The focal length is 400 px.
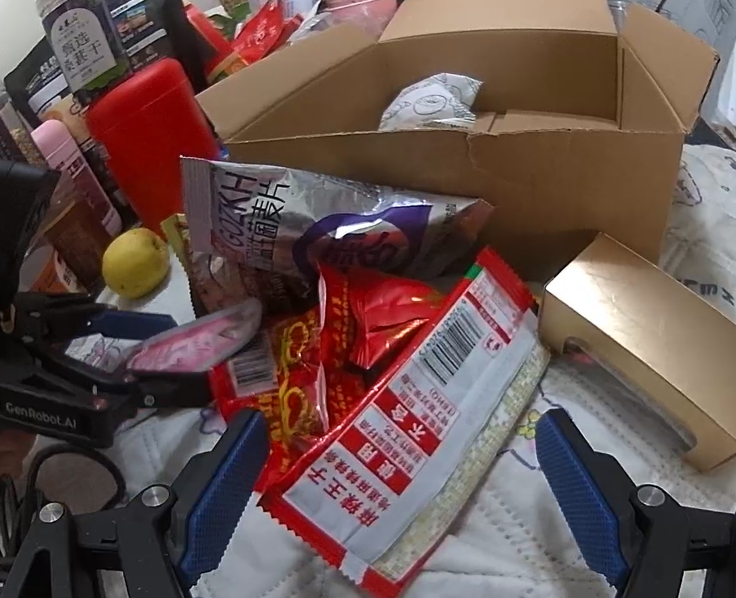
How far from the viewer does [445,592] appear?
4.34 inches

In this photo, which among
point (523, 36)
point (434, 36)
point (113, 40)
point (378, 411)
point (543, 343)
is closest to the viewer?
point (378, 411)

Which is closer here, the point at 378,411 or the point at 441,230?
the point at 378,411

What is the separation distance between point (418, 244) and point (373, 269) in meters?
0.022

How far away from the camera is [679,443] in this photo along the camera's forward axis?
0.374ft

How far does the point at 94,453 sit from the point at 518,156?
0.911 ft

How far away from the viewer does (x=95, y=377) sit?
0.139 meters

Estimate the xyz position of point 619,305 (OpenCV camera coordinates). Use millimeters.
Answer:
(92, 3, 129)

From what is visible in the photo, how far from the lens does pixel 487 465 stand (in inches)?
5.23

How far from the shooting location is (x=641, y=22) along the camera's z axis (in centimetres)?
17.8

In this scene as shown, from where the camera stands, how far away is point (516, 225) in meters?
0.170

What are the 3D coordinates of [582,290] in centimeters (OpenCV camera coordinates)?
(8.0, -0.3, 13.7)

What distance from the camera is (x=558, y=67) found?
28.9 cm

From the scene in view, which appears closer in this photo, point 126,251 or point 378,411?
point 378,411

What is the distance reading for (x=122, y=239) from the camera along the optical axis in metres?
0.270

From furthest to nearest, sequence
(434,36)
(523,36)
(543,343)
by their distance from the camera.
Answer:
(434,36), (523,36), (543,343)

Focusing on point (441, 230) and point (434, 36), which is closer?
point (441, 230)

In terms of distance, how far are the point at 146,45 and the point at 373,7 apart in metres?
0.247

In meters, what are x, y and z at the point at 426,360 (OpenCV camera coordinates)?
(0.020, 0.021, 0.135)

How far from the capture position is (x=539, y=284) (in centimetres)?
19.1

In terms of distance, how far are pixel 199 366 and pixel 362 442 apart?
0.103m

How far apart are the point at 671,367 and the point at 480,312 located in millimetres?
76

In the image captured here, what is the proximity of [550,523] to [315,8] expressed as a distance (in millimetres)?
488
